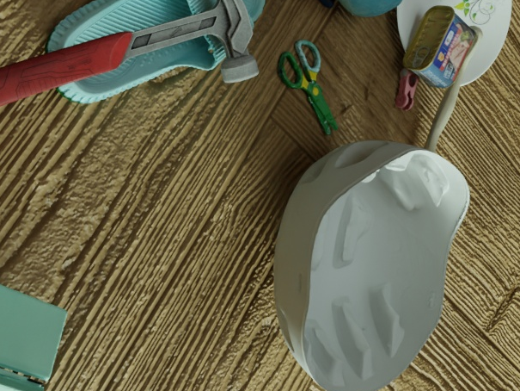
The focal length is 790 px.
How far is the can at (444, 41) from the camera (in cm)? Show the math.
Opposite edges: (456, 13), (419, 78)
Physical size across the view ≈ 10.0 cm
Size in the image = √((456 − 419)² + (78 − 13)²) = 75 px
Depth = focal length × physical size / size in the image = 790 × 10.0 / 75 = 105.3 cm
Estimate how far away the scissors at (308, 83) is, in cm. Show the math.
Opposite edges: (302, 39), (326, 135)
Physical size across the view ≈ 12.1 cm
Size in the image = √((326 − 302)² + (135 − 39)²) = 99 px
Depth = focal length × physical size / size in the image = 790 × 12.1 / 99 = 96.6 cm
